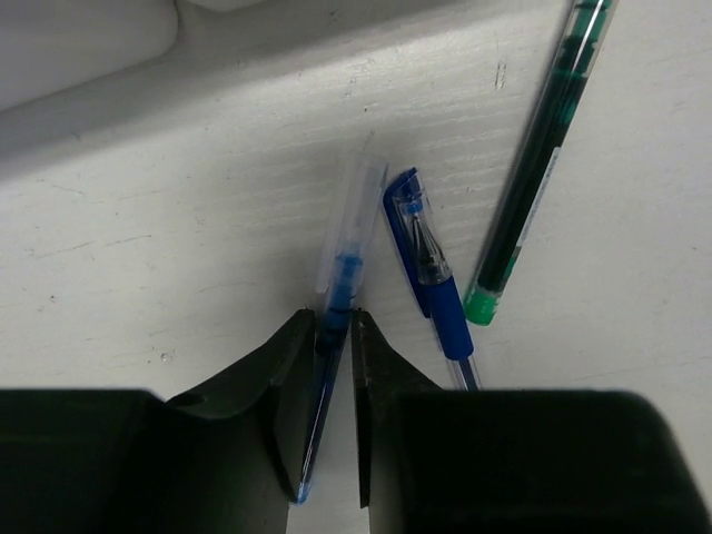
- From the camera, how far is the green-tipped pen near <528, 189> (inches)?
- 5 inches
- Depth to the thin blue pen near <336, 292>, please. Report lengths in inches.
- 6 inches
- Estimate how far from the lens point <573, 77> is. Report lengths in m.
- 0.12 meters
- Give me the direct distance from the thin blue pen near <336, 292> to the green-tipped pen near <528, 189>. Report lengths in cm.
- 7 centimeters
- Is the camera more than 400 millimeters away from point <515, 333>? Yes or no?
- no
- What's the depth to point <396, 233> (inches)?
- 5 inches
